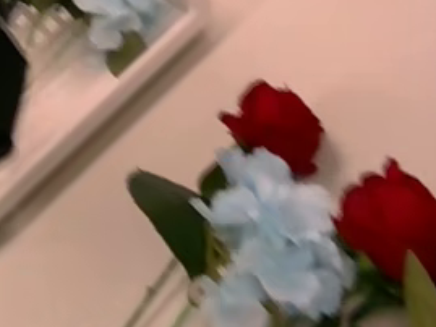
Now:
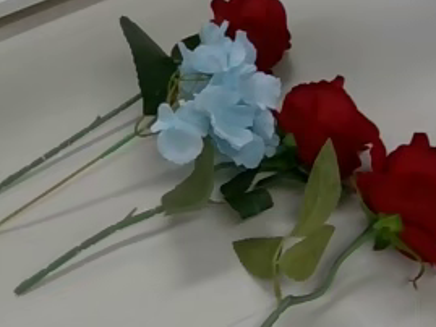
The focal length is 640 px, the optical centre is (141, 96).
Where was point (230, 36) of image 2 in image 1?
[251, 153]
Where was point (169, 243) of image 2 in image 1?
out of view
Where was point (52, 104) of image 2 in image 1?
[99, 283]
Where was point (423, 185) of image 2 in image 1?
out of view
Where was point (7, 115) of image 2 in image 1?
[58, 312]
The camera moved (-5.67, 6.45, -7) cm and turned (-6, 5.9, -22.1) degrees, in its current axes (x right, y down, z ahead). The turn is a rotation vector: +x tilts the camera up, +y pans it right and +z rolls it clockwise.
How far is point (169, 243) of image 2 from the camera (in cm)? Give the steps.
Same point in image 1: out of view, so can't triangulate
Depth: about 50.5 cm
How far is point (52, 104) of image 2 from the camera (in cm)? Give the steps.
Same point in image 1: (99, 283)
Lens distortion: small
With the camera's turn undone = (99, 283) rotated by (6, -5.9, 22.1) degrees = (-19, 175)
Shift in x = -19 - 52 = -71 px
Pixels from centre = -19 - 141 = -160 px
Depth = (focal length * move right - pixels from centre * move ahead) / shift = (640 * (-5.67) - (-160) * (-7)) / (-71) = (-3628.8 - 1120) / (-71) = -4748.8 / (-71) = 66.9 cm
